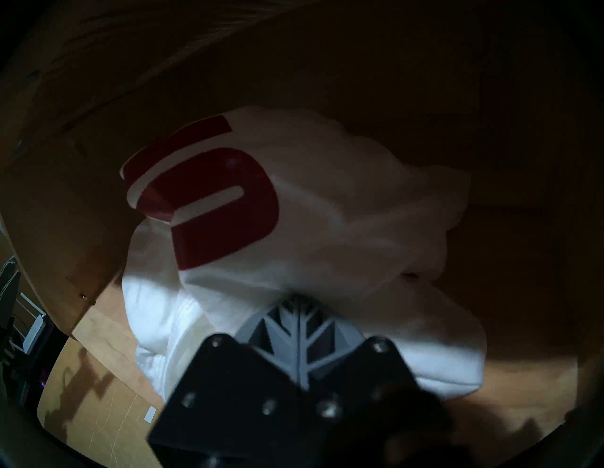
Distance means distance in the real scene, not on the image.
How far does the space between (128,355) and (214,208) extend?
0.138 metres

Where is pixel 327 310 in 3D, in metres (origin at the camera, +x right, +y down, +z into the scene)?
(0.013, 0.034, 0.099)

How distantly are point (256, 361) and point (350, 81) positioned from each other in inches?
12.03

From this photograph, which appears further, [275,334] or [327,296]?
[327,296]

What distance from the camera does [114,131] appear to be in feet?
0.720

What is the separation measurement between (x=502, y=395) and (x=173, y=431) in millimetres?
144

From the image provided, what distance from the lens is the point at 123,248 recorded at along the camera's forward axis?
0.780 feet

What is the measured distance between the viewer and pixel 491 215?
0.449 ft

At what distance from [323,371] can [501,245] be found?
0.429 feet

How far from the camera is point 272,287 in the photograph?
118 millimetres

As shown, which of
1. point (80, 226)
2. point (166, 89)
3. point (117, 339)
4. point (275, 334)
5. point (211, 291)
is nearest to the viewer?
point (275, 334)

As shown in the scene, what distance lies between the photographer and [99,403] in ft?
0.954

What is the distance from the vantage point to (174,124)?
0.294m

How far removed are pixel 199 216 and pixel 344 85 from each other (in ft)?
0.836

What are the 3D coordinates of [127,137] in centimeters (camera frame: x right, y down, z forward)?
(-19.7, -10.9, 23.4)

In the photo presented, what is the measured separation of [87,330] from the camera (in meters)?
0.178

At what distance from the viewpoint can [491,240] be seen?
12.7cm

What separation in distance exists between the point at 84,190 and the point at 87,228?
38 mm

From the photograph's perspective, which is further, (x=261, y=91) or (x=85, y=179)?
(x=261, y=91)

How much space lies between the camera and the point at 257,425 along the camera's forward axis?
4.8 cm

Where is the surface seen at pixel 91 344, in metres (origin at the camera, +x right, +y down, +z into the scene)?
(-0.183, 0.099, 0.165)

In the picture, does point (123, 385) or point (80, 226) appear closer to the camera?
point (80, 226)

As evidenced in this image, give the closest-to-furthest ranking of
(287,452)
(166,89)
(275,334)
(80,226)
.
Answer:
1. (287,452)
2. (275,334)
3. (80,226)
4. (166,89)
